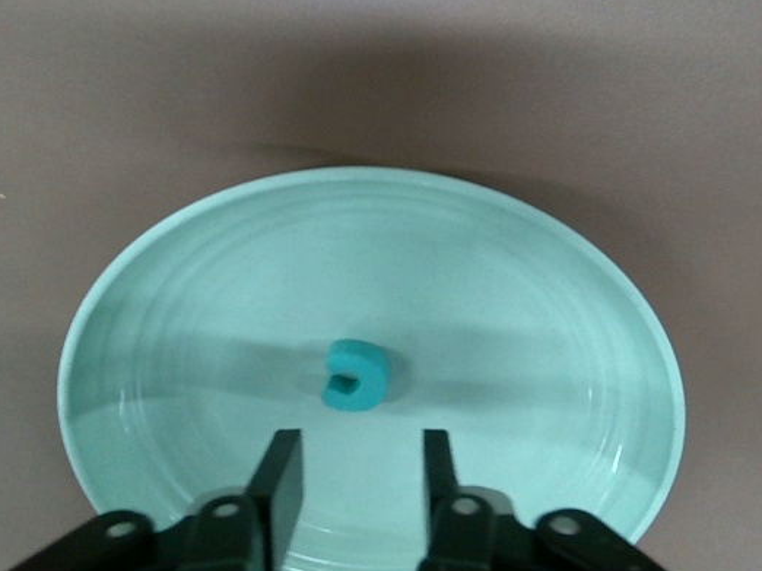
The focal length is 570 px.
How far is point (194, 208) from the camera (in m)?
0.14
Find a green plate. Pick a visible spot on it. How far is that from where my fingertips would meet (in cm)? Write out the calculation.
Where the fingertips would meet: at (360, 461), depth ≈ 16.4 cm
Green plate: at (159, 329), depth ≈ 18.2 cm
Ahead = object depth - fingertip depth = 18.2 - 16.4 = 1.8 cm
Right of the fingertips ≈ -6.6 cm
Down from the fingertips ≈ -3.6 cm
Straight-line distance = sqrt(ahead^2 + right^2 + down^2) = sqrt(1.8^2 + (-6.6)^2 + (-3.6)^2) = 7.7 cm
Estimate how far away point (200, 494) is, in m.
0.21
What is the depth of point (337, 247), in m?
0.17
